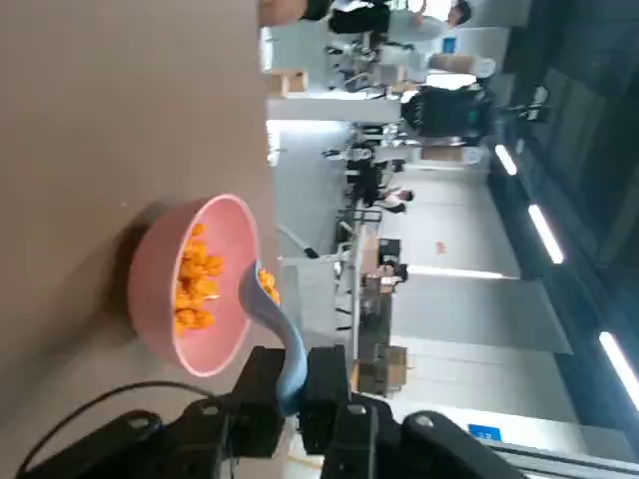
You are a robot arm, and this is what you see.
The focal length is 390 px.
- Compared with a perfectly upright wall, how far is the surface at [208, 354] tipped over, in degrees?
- 20°
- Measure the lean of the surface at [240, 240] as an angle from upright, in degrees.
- 8°
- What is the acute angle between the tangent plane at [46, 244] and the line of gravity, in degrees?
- 90°
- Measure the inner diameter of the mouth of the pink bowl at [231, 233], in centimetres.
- 12.6 cm
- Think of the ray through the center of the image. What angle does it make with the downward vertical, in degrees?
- 79°
